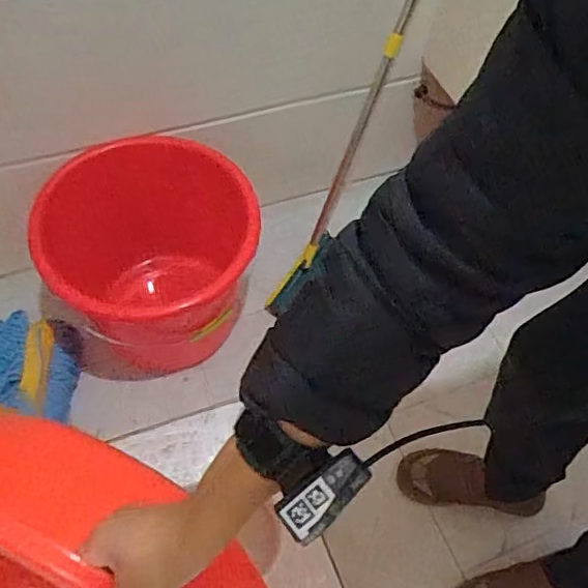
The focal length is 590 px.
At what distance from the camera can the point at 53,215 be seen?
3.476 ft

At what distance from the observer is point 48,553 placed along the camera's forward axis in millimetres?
470

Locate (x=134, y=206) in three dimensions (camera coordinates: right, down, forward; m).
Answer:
(-0.294, -0.161, 1.082)

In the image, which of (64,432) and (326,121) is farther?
(326,121)

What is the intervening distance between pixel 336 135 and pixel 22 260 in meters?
0.701

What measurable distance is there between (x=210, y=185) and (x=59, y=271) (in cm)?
35.3

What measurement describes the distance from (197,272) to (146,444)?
0.371 m

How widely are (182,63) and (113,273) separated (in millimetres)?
431

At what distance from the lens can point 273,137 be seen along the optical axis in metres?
1.190

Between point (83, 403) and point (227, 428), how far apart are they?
0.872 ft

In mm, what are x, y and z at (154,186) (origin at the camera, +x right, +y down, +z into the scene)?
(-250, -193, 1057)

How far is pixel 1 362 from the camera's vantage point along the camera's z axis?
105.8 centimetres

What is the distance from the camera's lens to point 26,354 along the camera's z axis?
1054 millimetres

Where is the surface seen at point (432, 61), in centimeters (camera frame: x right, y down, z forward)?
(28.3, -47.6, 120.5)

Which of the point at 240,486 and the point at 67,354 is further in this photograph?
the point at 67,354

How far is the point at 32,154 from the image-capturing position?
1.028 metres

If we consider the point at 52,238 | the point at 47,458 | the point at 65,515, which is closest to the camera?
the point at 65,515

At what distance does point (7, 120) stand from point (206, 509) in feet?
2.567

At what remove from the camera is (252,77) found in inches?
46.68

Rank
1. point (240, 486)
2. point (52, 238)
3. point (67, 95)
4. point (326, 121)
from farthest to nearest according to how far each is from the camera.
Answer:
1. point (326, 121)
2. point (52, 238)
3. point (67, 95)
4. point (240, 486)

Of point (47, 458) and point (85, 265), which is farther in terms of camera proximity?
point (85, 265)

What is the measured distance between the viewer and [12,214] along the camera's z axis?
1.095m

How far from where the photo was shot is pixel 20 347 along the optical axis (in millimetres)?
1084
